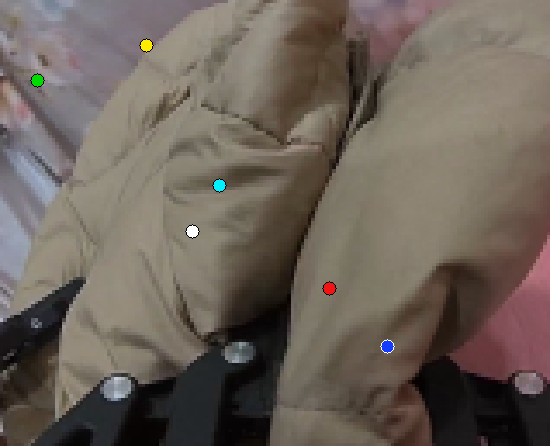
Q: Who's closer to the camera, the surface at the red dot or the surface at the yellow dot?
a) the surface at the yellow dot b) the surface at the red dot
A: b) the surface at the red dot
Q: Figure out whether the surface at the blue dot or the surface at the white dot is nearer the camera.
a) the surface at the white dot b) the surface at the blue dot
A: b) the surface at the blue dot
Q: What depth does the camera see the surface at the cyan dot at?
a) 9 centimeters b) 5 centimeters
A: a) 9 centimeters
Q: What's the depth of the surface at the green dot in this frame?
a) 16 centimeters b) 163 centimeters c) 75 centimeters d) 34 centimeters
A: c) 75 centimeters
